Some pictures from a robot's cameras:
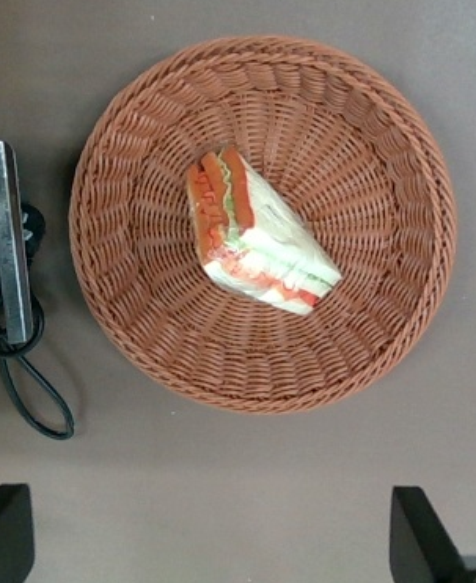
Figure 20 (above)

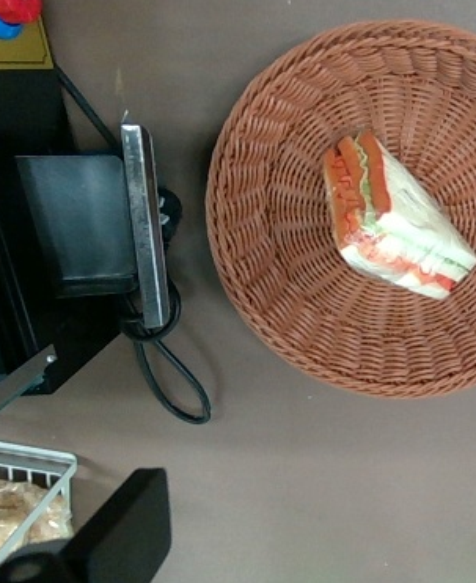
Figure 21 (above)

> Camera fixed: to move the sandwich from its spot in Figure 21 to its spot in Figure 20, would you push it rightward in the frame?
no
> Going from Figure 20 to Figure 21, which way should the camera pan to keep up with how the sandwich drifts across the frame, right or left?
right
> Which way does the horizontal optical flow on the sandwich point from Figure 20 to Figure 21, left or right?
right
